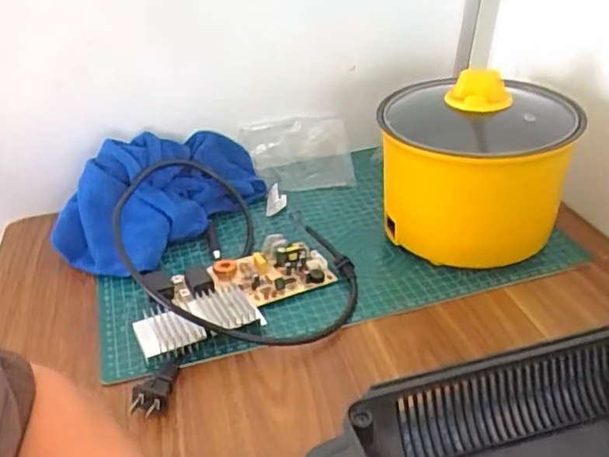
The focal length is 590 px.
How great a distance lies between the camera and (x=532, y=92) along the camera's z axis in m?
0.563

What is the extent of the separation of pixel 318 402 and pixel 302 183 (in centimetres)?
32.3

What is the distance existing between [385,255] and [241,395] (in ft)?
0.696

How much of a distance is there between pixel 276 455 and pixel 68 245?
322mm

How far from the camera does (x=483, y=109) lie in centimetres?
51.4

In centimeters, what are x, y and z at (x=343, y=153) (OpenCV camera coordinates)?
(4.8, -9.3, 73.2)

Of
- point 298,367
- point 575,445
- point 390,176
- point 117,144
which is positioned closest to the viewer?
point 575,445

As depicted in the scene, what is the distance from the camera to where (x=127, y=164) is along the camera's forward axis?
0.598 m

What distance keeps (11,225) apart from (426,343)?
492 mm

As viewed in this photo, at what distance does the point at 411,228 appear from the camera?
560 millimetres

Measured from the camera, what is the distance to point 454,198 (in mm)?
504

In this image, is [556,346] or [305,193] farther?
[305,193]

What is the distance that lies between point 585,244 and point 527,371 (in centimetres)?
25.6

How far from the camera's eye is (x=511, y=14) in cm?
72.1

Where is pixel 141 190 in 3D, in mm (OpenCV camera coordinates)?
(-165, -39, 589)

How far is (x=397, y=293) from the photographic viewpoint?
53.4 cm

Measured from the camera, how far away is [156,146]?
0.636 m

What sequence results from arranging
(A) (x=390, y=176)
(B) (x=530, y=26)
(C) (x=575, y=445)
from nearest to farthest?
1. (C) (x=575, y=445)
2. (A) (x=390, y=176)
3. (B) (x=530, y=26)

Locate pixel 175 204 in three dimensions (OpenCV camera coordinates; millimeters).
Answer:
(-136, -25, 614)

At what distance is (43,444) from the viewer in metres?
0.273

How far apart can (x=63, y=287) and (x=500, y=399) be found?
41.0 cm

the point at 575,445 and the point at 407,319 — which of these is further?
the point at 407,319

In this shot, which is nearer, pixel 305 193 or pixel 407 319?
pixel 407 319
